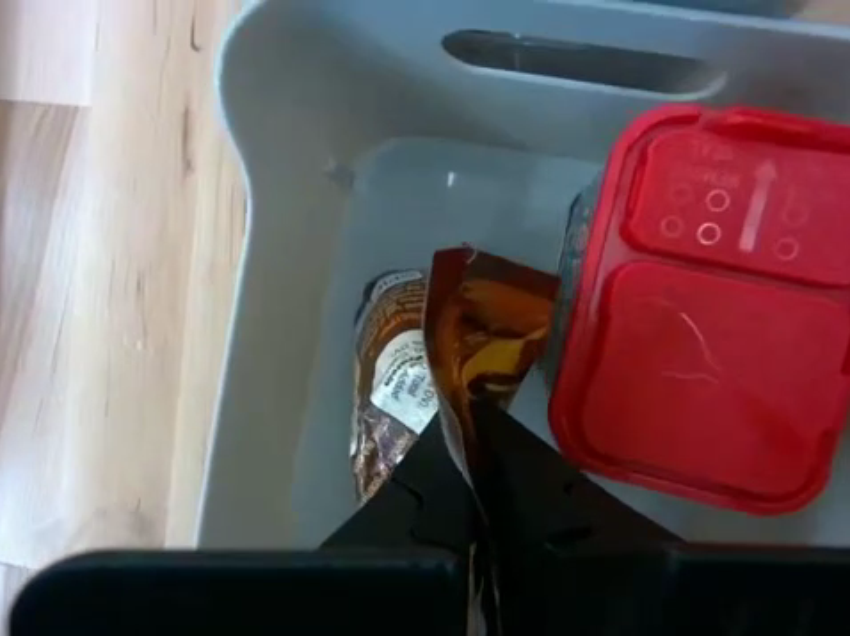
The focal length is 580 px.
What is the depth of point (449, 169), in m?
0.182
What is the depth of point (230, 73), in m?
0.113
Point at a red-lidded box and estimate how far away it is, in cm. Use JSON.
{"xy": [751, 222], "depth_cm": 9.3}
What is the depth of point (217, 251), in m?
0.198
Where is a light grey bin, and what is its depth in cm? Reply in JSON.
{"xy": [415, 151], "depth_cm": 18.3}
